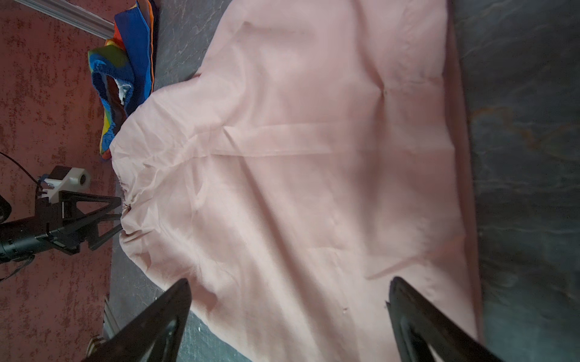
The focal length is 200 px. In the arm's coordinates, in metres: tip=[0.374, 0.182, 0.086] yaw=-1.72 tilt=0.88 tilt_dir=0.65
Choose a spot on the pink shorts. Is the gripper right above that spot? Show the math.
Pink shorts: at (313, 157)
Going straight down, the gripper lands at: (344, 259)
Gap right in the picture ≈ -0.022 m
Gap up in the picture ≈ 0.070 m
Picture right, in the arm's axes = (cos(yaw), sin(yaw)) = (cos(-1.72), sin(-1.72)) = (-0.149, -0.989)
Picture up, in the arm's axes = (-sin(yaw), cos(yaw)) = (0.989, -0.149)
Move = gap right × picture right + gap up × picture up = -0.022 × (-0.149, -0.989) + 0.070 × (0.989, -0.149) = (0.073, 0.011) m
New position = tip + move = (0.374, 0.182) + (0.073, 0.011) = (0.447, 0.193) m
Length of the move = √(0.073² + 0.011²) = 0.074 m
Lined up (within 0.02 m)? 0.074 ≥ 0.02, so no
